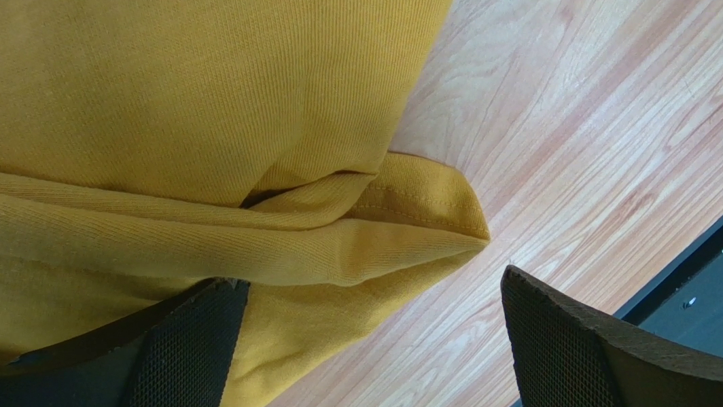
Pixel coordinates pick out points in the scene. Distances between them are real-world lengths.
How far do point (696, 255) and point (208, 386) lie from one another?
25.2cm

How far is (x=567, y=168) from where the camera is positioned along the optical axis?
0.169m

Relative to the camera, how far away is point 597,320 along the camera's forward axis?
94mm

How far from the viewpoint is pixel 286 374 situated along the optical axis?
0.542ft

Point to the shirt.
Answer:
(159, 101)

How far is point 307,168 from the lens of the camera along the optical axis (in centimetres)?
12.5

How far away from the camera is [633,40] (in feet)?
0.477

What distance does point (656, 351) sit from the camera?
7.6cm

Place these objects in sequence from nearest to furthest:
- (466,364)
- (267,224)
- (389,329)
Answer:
(267,224)
(389,329)
(466,364)

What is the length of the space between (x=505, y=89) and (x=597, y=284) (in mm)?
132

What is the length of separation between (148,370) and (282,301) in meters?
0.062

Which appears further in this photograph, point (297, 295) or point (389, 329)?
point (389, 329)

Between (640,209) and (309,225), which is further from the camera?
(640,209)

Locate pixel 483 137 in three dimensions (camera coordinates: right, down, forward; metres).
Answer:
(0.042, -0.022, 0.150)

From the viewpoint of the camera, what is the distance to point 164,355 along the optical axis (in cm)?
9.2

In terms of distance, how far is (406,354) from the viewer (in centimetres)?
20.6

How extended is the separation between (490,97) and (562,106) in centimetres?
3.0

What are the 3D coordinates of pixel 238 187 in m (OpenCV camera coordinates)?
(-0.033, -0.004, 0.120)
